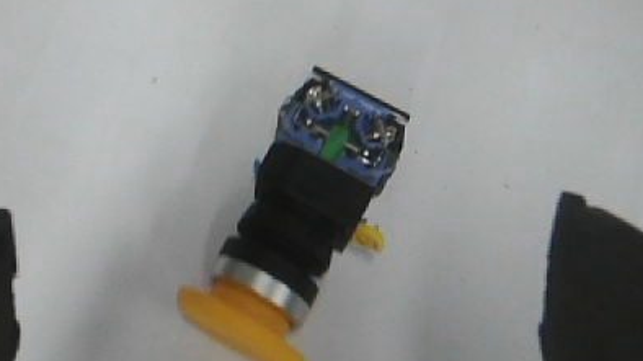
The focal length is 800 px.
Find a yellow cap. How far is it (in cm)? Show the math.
Location: (247, 322)
Endpoints: (190, 286), (304, 360)
Span in the image = √((304 - 190)² + (360 - 286)²) = 136 px
Physical span ≈ 3.6 cm
Depth = focal length × physical span / span in the image = 800 × 3.6 / 136 = 21.2 cm
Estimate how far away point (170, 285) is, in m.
0.243
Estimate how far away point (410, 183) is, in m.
0.254
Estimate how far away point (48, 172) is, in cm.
25.5
